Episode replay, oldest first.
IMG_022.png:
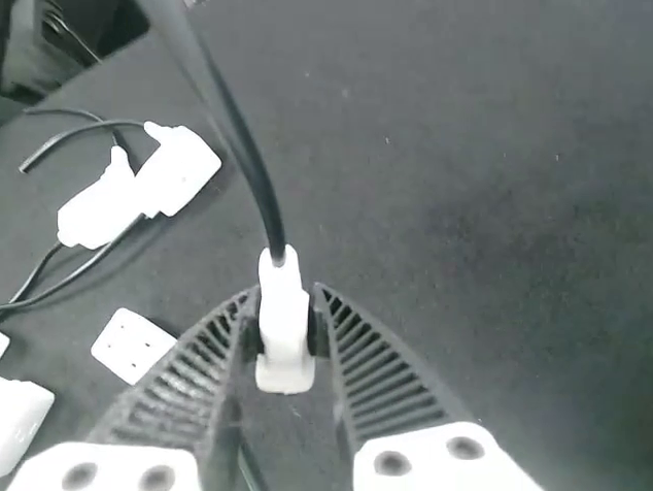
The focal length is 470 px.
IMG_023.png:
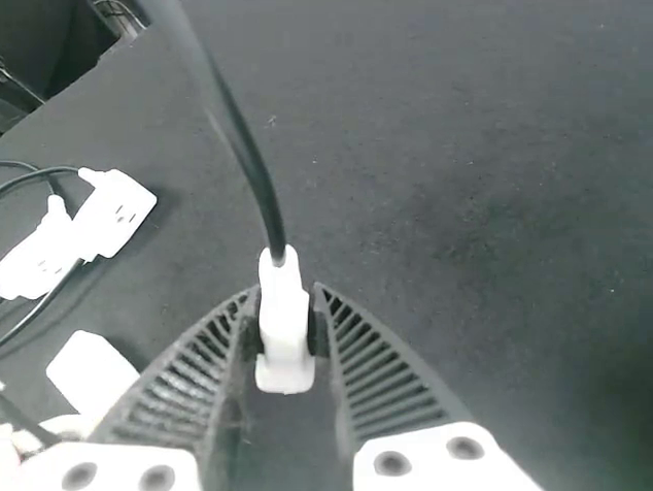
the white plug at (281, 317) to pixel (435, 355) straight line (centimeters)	11.3
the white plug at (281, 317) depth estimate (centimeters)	12.3
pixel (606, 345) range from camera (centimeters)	19.6
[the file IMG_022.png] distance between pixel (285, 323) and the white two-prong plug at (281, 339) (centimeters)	0.5
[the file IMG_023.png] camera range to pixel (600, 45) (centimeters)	24.5
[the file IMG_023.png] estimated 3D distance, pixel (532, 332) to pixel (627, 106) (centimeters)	12.2
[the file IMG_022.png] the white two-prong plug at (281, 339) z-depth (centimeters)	12.4
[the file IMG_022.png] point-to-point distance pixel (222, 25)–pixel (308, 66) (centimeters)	8.8
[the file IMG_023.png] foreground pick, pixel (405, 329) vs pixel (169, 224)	pixel (405, 329)
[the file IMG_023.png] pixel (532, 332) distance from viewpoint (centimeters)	20.5
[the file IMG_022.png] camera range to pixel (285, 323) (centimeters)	12.3
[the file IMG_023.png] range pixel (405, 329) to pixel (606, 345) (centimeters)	8.2
